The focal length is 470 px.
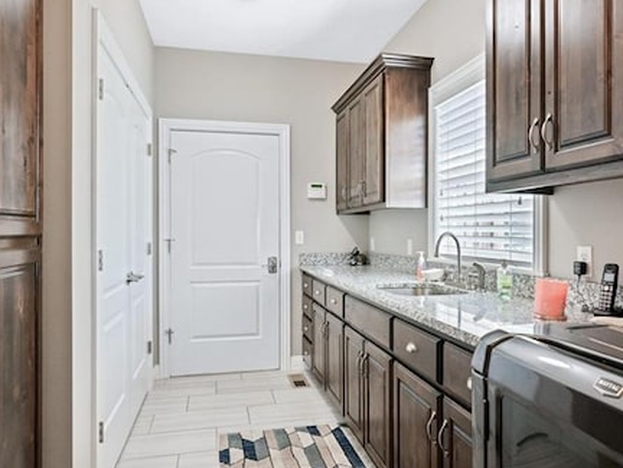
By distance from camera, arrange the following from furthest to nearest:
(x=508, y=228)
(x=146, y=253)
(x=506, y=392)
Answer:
(x=146, y=253)
(x=508, y=228)
(x=506, y=392)

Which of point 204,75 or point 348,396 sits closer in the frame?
point 348,396

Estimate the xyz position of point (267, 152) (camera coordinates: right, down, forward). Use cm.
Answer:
(-38, -72, 412)

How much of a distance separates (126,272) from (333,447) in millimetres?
1577

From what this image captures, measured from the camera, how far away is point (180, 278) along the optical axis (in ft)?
13.1

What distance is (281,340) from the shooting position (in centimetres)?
412

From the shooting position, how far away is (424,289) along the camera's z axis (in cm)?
267

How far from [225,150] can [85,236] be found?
2.21 metres

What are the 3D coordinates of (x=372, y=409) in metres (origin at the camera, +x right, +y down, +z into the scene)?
(0.30, 0.84, 2.26)

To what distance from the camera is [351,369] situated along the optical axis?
2.62 m

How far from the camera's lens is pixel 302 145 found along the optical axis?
13.7 ft

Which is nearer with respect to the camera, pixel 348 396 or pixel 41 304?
pixel 41 304

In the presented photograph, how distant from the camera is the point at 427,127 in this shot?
302cm

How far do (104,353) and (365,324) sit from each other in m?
1.27

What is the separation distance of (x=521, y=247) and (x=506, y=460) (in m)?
1.38

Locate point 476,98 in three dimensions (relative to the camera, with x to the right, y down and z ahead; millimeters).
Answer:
(890, -725, 2445)

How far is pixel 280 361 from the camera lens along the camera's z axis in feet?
13.5

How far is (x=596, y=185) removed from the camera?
1639 millimetres

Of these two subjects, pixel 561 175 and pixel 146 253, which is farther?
pixel 146 253

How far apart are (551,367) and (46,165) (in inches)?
69.1

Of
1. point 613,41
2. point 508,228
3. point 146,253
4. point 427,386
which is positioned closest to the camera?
point 613,41

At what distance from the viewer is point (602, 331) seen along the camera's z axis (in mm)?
950

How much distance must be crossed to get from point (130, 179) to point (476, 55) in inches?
85.9
